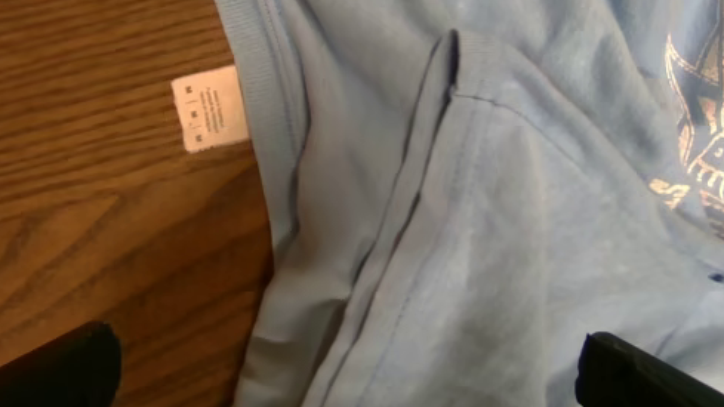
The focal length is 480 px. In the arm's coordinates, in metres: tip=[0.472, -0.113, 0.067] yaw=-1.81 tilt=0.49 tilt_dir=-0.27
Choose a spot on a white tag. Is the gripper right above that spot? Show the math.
White tag: at (209, 102)
Where the gripper would land: (347, 285)
Gap right in the image ≈ -0.048 m
Gap up in the image ≈ 0.062 m
Image right, in the arm's axes = (cos(yaw), sin(yaw)) = (cos(-1.81), sin(-1.81)) = (-0.237, -0.972)
Image up, in the arm's axes = (-sin(yaw), cos(yaw)) = (0.972, -0.237)
Move = gap right * image right + gap up * image up = -0.048 * (-0.237, -0.972) + 0.062 * (0.972, -0.237) = (0.072, 0.032) m
Goal = tip + move = (0.472, -0.113) + (0.072, 0.032) = (0.544, -0.081) m
Distance to move = sqrt(0.072^2 + 0.032^2) = 0.079 m
Lined up (within 0.02 m)? 0.079 >= 0.02, so no
